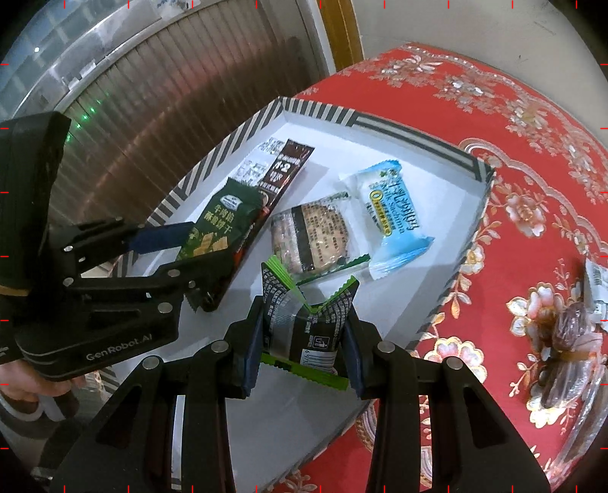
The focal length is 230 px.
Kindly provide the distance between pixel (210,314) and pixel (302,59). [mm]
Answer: 595 millimeters
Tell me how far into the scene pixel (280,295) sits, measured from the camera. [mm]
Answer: 105 millimeters
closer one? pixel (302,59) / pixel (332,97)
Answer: pixel (332,97)
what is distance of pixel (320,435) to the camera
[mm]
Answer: 109 millimeters
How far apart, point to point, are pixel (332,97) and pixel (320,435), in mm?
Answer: 349 millimeters
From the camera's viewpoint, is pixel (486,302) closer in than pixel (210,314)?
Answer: yes
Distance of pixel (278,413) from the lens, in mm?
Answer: 123 millimeters
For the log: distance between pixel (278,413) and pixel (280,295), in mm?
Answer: 87 millimeters
